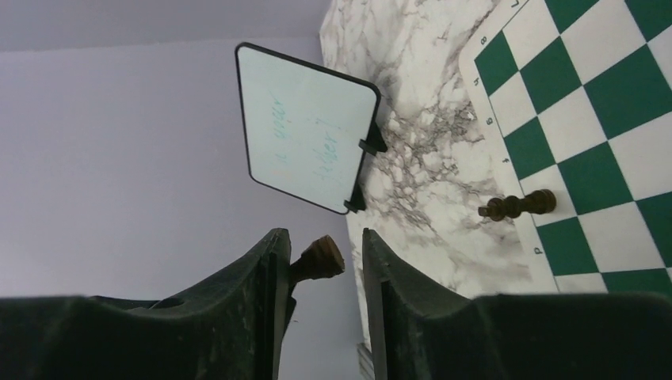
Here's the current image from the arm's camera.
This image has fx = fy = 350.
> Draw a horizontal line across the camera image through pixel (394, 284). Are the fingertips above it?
yes
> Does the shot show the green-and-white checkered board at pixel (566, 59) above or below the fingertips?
above
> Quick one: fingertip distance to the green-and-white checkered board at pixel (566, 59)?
193 mm
